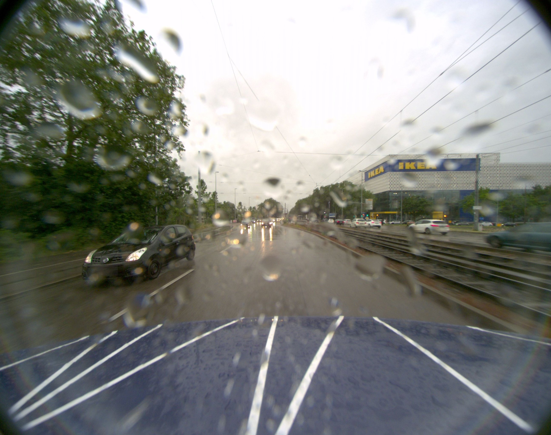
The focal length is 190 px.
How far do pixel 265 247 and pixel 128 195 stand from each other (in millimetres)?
9037

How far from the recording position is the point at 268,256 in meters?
8.36

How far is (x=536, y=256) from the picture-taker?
8591 millimetres

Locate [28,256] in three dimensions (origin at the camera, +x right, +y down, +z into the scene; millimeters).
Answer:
(-10522, 1580, 8217)

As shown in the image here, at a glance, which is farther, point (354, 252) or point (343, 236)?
point (343, 236)

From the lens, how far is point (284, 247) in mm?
11067

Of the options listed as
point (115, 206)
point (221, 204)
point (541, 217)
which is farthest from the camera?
point (541, 217)

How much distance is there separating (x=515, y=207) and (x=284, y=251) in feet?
363

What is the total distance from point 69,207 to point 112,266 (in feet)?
28.6

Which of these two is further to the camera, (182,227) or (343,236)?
(182,227)

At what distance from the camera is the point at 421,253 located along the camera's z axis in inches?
403

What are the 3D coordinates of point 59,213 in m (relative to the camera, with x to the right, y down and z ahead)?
(-10.97, -0.32, 9.77)

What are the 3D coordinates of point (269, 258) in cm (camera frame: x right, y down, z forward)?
(-31, 157, 786)

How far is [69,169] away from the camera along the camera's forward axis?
9816 mm

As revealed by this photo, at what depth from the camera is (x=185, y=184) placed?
826 inches

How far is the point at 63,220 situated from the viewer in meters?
10.6

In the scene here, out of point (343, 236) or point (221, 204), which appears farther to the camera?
point (221, 204)

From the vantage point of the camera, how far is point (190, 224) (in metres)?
24.6

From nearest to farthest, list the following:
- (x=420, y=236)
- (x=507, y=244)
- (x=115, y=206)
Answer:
(x=507, y=244) < (x=115, y=206) < (x=420, y=236)

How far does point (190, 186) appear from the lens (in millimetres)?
19221

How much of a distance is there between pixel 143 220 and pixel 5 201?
6325mm

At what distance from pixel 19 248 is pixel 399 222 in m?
77.9

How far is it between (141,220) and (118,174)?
4.37m
